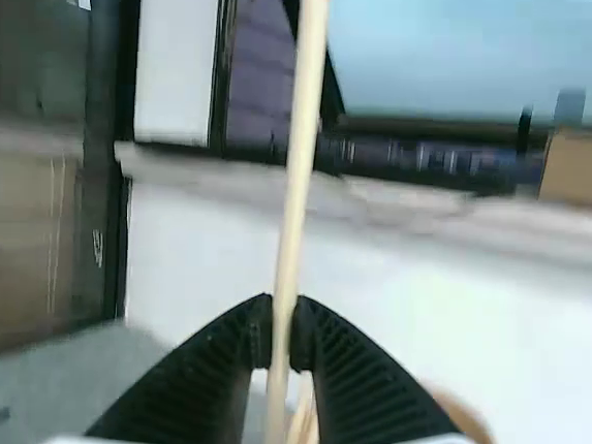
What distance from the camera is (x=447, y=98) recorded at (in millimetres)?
714

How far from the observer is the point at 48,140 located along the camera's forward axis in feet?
1.889

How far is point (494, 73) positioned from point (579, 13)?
0.125m

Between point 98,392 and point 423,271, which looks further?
point 98,392

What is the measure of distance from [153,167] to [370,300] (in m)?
0.320

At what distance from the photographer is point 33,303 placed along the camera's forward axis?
605 millimetres

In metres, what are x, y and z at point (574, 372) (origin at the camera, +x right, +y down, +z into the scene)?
(0.209, 0.112, 0.343)

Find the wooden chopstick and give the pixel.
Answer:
[303,124]

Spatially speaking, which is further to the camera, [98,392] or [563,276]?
[98,392]

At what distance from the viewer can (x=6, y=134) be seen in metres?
0.543

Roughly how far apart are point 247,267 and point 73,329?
28.3 cm

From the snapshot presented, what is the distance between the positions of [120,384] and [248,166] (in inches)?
11.21

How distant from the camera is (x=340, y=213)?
433 millimetres

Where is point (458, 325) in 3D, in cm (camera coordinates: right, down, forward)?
(13.8, 8.9, 39.4)

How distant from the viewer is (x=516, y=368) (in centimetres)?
36.9

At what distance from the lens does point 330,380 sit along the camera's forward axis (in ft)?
0.315

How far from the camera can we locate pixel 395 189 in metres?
0.390

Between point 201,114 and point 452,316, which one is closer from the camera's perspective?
point 452,316
